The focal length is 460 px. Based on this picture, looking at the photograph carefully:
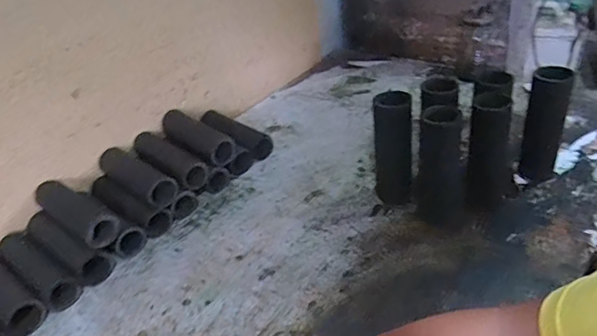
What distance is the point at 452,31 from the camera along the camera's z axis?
108.6 centimetres

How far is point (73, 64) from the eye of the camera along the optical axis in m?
0.78

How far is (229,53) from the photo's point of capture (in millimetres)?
1008

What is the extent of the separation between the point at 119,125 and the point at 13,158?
183 mm

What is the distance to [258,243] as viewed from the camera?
73.1cm

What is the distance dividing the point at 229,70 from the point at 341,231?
482 mm

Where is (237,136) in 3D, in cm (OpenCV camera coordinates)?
(-11.8, -6.1, 88.8)

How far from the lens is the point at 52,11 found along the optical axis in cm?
72.9

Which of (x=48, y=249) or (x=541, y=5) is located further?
(x=541, y=5)

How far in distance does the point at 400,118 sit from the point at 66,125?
1.828 ft

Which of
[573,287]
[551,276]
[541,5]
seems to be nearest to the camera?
[573,287]

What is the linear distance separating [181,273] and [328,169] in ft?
1.07

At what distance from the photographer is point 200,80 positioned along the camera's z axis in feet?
3.16

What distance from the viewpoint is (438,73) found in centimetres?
107.8

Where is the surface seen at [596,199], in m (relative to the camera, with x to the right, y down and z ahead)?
(0.446, 0.047, 0.692)

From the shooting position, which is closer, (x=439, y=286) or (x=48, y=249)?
(x=439, y=286)

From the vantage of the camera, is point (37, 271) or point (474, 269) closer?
point (474, 269)

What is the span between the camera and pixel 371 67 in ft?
3.88

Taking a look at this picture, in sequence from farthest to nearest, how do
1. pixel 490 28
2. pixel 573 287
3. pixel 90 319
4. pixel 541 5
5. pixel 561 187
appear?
pixel 541 5, pixel 490 28, pixel 561 187, pixel 90 319, pixel 573 287

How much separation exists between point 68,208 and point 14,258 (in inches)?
4.28

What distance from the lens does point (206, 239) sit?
0.76 m

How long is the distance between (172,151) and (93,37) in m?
0.23

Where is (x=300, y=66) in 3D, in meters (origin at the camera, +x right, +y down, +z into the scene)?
(0.006, -0.260, 1.182)
